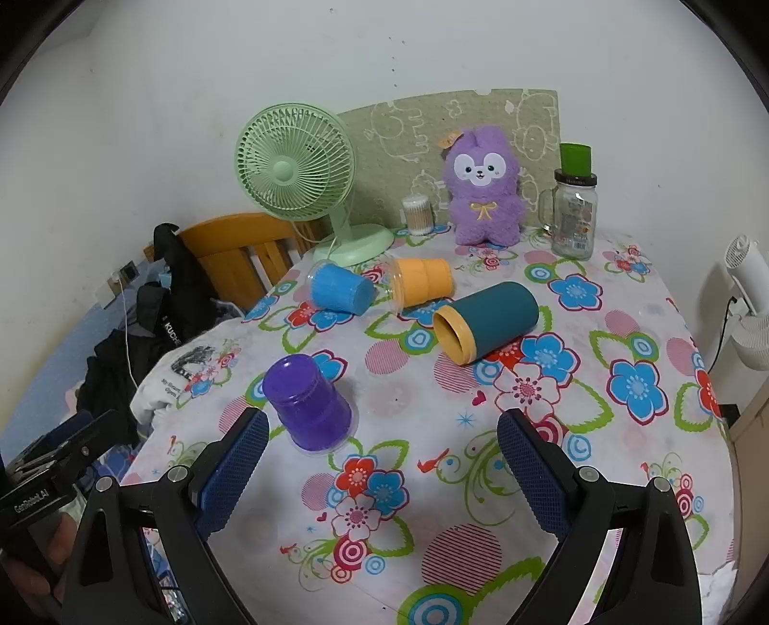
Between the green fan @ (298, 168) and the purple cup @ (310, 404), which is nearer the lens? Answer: The purple cup.
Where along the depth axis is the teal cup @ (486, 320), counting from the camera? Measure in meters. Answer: 0.279 m.
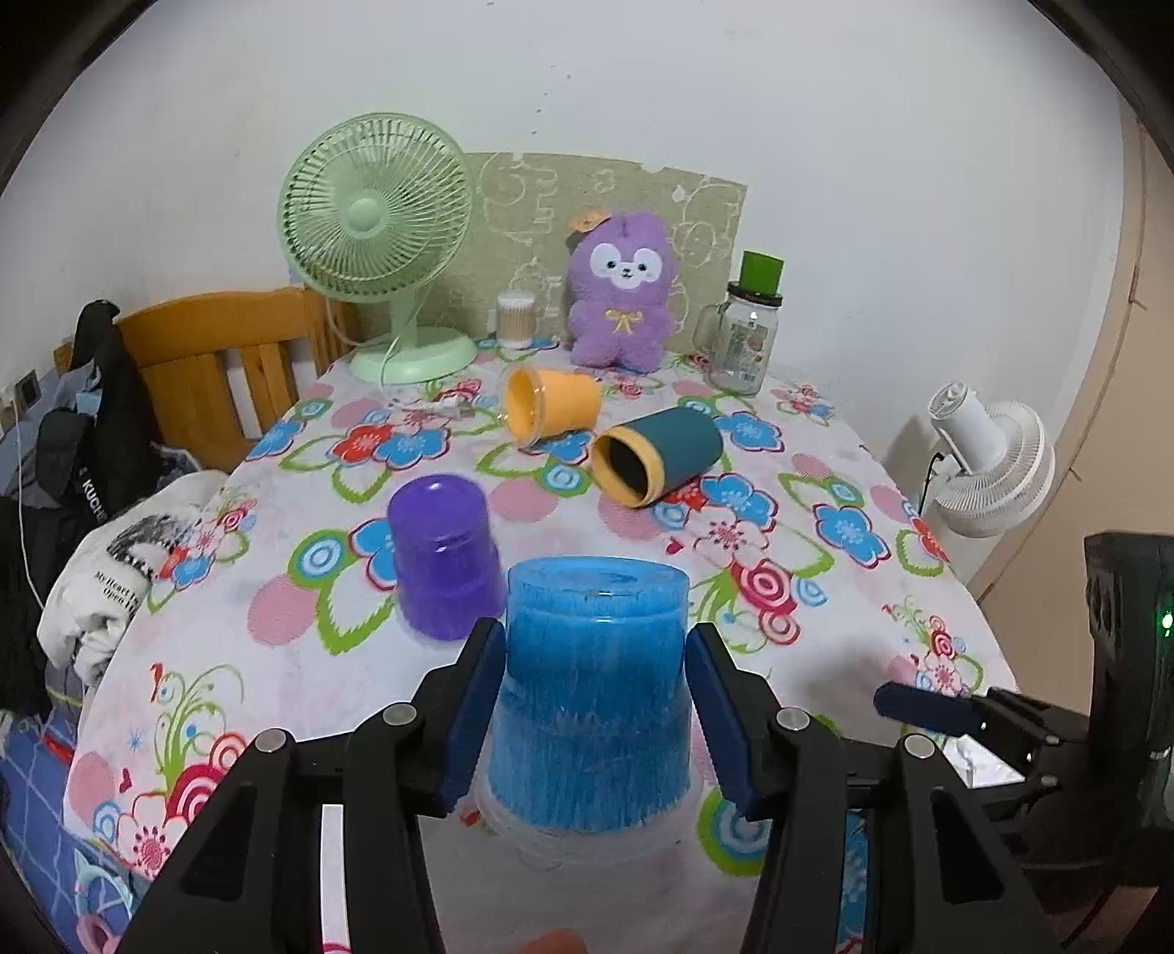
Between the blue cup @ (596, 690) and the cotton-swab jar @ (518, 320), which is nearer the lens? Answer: The blue cup.
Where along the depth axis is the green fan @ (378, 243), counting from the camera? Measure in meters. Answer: 0.354 m.
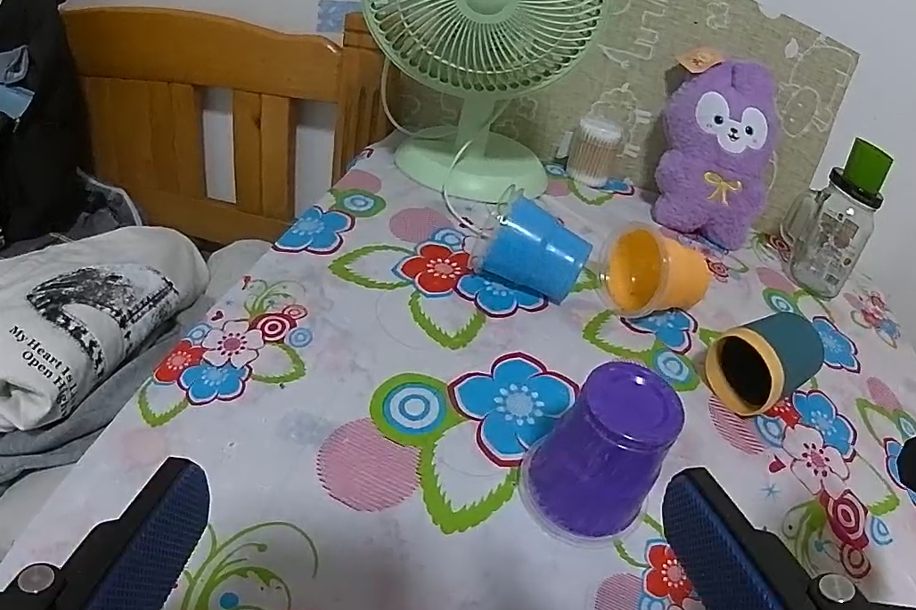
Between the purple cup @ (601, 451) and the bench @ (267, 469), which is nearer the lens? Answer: The purple cup.
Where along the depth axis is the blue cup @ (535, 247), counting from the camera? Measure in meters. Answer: 0.406 m.
